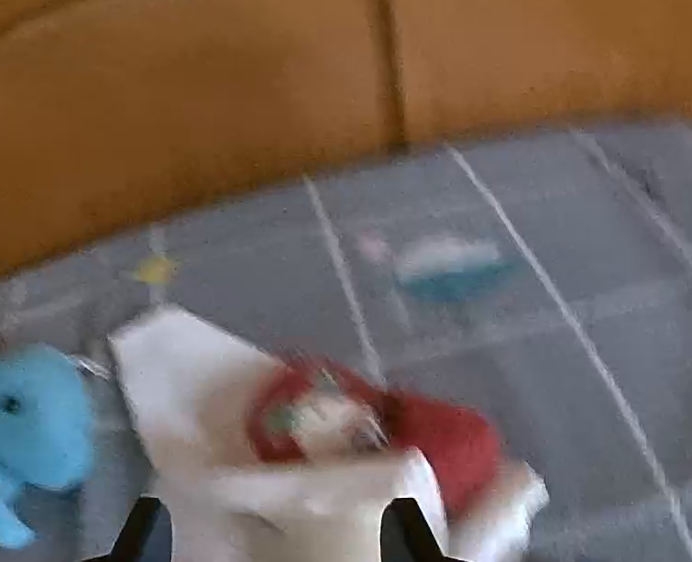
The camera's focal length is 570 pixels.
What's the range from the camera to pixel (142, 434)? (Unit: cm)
approx. 23.7 cm
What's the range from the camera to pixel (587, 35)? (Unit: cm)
approx. 39.8 cm
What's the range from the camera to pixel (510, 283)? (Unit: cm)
approx. 29.2 cm
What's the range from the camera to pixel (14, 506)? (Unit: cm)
approx. 21.4 cm
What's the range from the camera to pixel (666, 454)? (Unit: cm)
approx. 20.8 cm
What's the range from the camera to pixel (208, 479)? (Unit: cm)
approx. 19.2 cm
